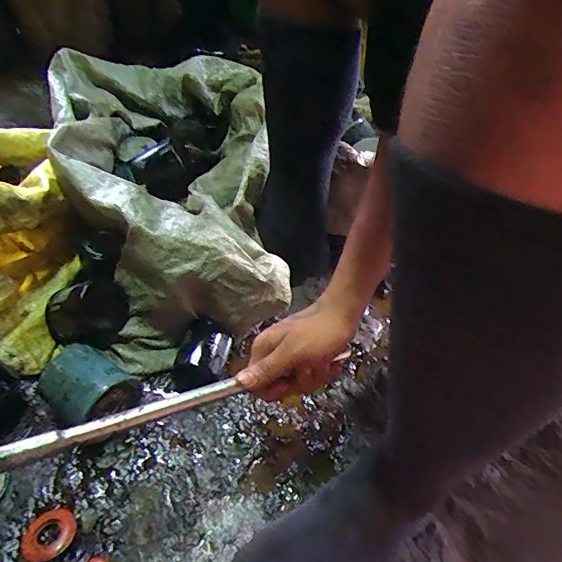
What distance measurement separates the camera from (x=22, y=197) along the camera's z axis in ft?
1.695

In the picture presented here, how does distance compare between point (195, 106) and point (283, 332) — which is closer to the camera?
point (283, 332)

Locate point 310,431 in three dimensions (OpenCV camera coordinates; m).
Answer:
(0.036, 0.187, 0.544)

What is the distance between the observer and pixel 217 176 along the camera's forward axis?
69.3 centimetres

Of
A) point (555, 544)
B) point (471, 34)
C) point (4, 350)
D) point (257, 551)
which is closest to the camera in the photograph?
point (471, 34)

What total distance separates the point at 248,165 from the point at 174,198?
0.153 metres

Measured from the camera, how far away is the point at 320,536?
0.385 m

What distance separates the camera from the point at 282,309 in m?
0.602

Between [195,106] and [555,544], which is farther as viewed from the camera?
[195,106]

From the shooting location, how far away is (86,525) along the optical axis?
1.455 feet

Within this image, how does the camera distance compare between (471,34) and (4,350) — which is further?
(4,350)

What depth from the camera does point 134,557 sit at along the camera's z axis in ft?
1.417

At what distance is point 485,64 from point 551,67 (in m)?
0.018

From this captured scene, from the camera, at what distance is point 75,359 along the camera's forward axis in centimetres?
49.3

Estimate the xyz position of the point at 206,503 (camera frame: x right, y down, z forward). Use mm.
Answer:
(-81, 242, 475)

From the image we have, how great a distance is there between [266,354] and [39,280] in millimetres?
370

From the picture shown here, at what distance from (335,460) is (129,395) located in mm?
253

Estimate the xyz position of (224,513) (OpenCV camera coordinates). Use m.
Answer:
(-0.060, 0.250, 0.470)

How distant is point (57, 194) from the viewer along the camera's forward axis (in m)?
0.567

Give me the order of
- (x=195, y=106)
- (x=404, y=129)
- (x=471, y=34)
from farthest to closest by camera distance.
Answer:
(x=195, y=106) → (x=404, y=129) → (x=471, y=34)

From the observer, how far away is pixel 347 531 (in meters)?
0.389

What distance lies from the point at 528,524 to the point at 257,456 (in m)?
0.307

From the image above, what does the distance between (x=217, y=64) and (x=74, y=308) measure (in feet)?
1.938
